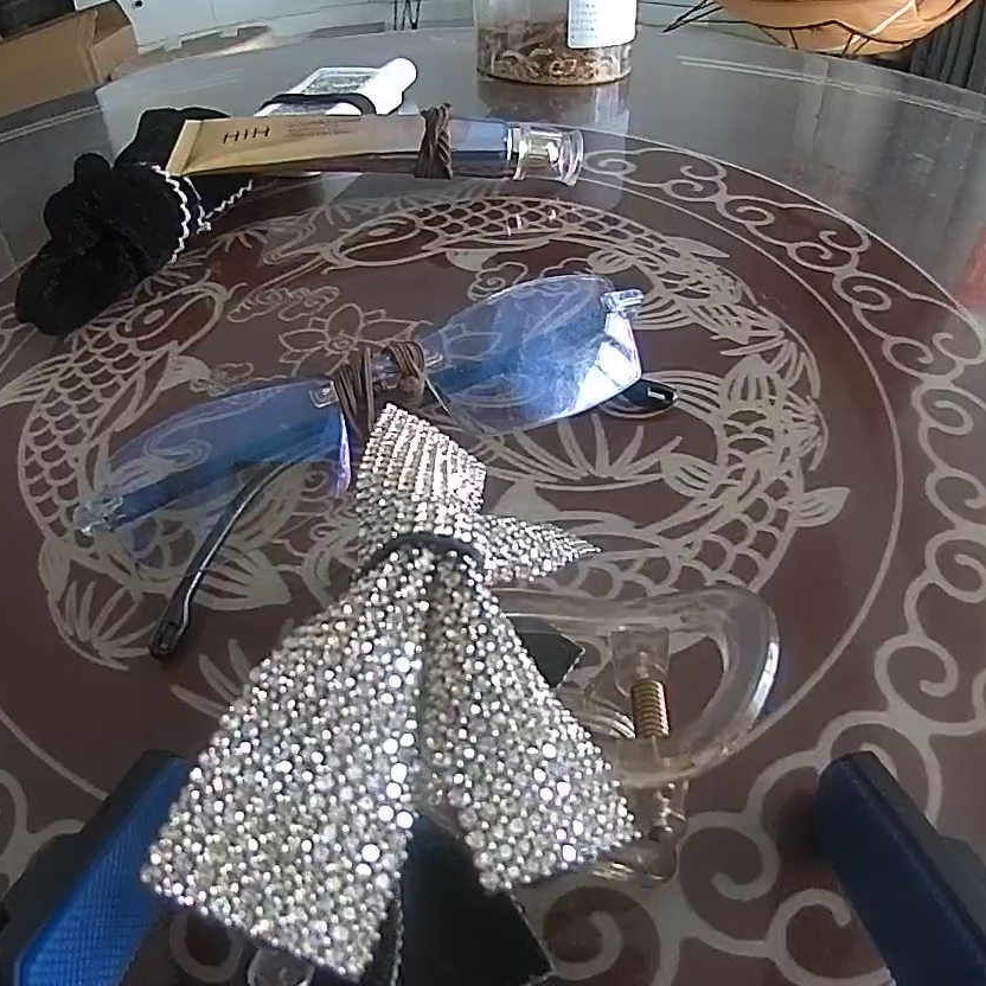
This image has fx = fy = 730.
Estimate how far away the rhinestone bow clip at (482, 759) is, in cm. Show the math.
True size ≈ 4.5 cm
Endpoints: (275, 650), (636, 841)
Apparent size = sqrt((636 - 275)^2 + (841 - 650)^2) = 408 px
Depth = focal length * true size / apparent size = 730 * 4.5 / 408 = 8.1 cm
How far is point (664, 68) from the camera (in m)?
0.340
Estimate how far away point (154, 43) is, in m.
2.112
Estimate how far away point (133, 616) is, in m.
0.137
